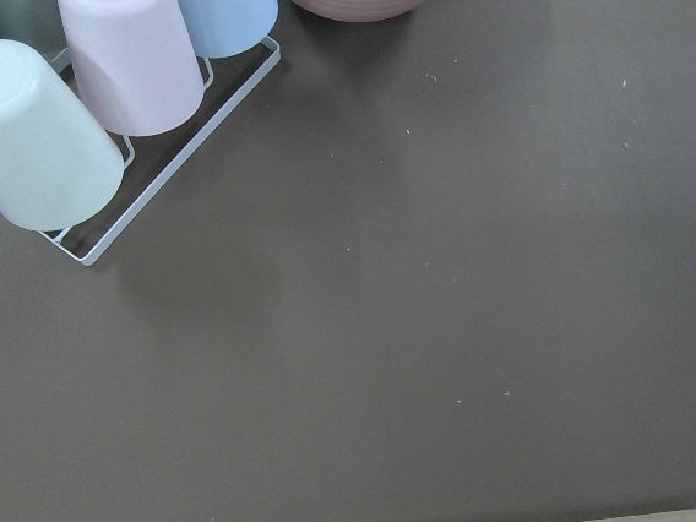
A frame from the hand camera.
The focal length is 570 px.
- pixel (292, 180) depth from viewpoint: 44 cm
- measured depth of pixel (16, 434): 37 cm
- measured depth of pixel (99, 418): 38 cm
- pixel (324, 178) observed depth: 44 cm
